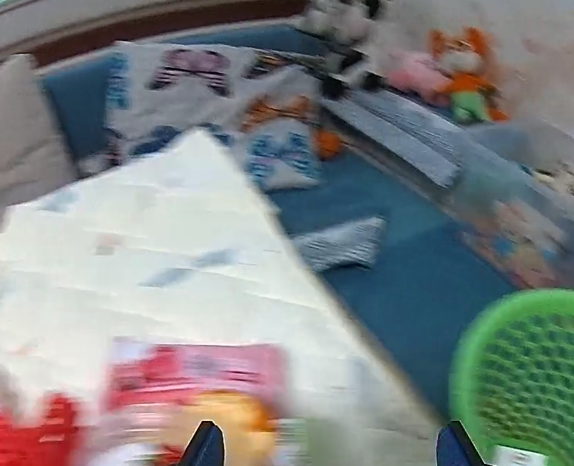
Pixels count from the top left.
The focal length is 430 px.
> Tell me if point (x=356, y=82) is beyond 2.8 m from the camera. Reply YES or NO.
NO
> how much further is point (x=113, y=162) than point (x=459, y=334) from the cam
0.407 m
> What is the true 3D distance from point (x=322, y=32) to point (x=459, y=334)?
1.008 m
> Give the 3D distance separating point (x=356, y=82) and point (x=370, y=136).
0.182 m
